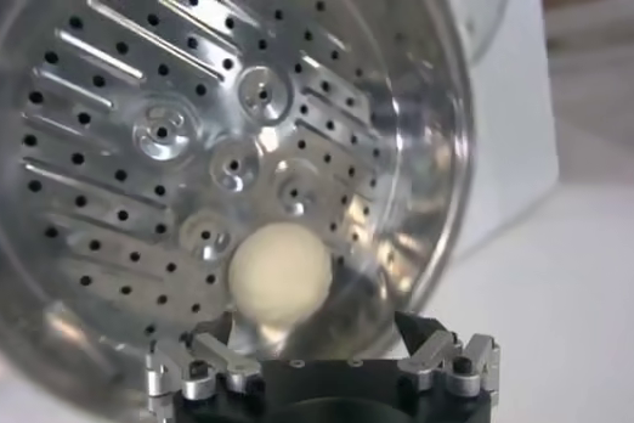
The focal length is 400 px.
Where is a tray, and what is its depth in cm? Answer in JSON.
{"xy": [151, 184], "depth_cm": 25.2}
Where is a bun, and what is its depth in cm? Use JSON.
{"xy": [281, 270], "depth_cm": 27.8}
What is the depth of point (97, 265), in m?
0.249
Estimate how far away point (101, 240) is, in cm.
24.7
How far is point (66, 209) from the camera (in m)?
0.234
